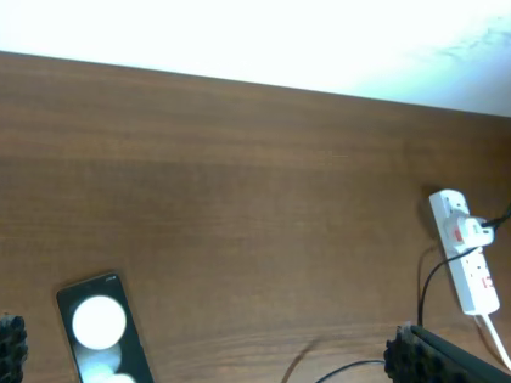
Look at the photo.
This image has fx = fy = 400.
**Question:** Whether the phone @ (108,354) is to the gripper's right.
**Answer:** Nope

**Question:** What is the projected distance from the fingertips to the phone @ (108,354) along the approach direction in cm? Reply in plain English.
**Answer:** About 23.8 cm, forward only.

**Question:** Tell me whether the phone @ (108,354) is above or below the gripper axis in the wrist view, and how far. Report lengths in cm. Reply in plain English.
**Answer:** 26.0 cm down in the tool frame.

